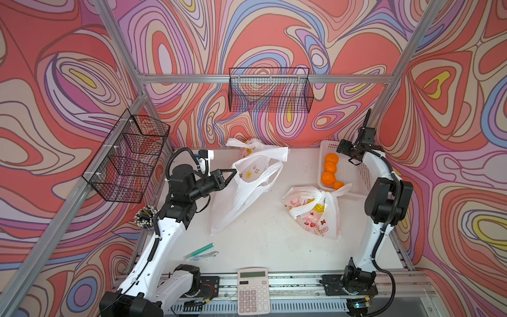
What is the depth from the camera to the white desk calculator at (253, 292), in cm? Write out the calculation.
Edge pixels: (237, 292), (269, 292)
Actual size ≈ 11.9 cm
Size in the image = 269 − 237 = 32 px
Focal length ≈ 190 px
Distance from the camera = focal length × actual size / size in the image = 190 × 11.9 / 32 = 70.7 cm
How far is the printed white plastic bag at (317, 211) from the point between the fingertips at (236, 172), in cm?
39.8
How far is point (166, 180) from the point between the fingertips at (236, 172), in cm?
24.4
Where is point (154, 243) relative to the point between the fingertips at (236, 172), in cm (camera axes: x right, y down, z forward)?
-17.0, 15.8, -24.6
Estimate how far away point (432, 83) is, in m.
0.728
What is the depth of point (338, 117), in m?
1.107
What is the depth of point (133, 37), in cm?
78.9
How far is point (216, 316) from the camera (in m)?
0.692
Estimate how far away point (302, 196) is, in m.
0.836
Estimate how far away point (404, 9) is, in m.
0.738
